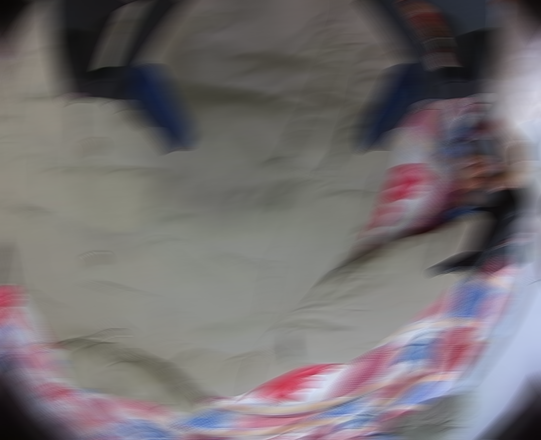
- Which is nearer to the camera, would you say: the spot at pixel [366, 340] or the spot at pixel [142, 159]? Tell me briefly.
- The spot at pixel [142, 159] is closer to the camera.
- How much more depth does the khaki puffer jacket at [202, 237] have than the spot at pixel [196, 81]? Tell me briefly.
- The khaki puffer jacket at [202, 237] is 3.7 cm farther back.
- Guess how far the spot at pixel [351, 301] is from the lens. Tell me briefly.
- Estimated at 18.7 cm.
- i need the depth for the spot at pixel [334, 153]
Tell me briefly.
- The camera is 15.4 cm from the spot at pixel [334, 153].
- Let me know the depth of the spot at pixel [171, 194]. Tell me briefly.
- I'd say 13.6 cm.
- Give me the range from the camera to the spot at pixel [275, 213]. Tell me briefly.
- Close to 15.6 cm.
